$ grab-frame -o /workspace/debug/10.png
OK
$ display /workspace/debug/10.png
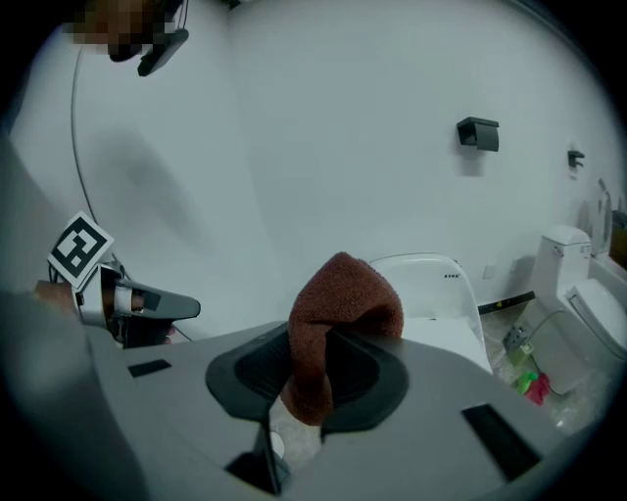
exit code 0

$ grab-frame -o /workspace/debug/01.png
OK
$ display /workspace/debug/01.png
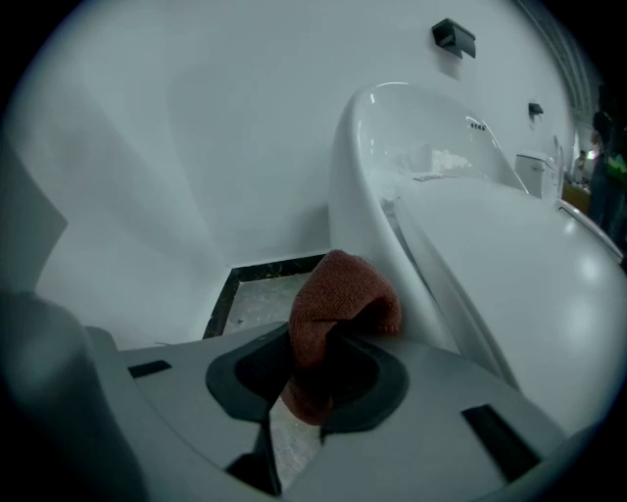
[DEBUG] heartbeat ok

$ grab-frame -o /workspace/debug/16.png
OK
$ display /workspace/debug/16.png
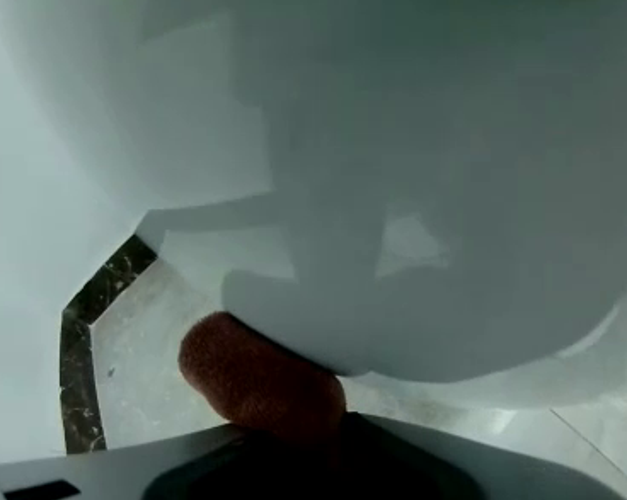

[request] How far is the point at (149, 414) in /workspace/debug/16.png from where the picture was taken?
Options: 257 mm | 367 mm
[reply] 367 mm
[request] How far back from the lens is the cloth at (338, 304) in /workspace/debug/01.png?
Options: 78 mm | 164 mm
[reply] 78 mm
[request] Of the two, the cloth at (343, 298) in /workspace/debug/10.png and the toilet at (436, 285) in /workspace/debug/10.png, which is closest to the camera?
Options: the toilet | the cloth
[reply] the cloth
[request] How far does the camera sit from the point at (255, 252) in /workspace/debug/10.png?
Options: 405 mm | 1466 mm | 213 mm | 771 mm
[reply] 771 mm
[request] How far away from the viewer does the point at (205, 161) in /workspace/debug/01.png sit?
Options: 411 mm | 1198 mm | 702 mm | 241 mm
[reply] 411 mm
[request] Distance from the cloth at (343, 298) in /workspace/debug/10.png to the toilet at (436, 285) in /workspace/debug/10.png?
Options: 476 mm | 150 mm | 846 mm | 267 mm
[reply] 476 mm
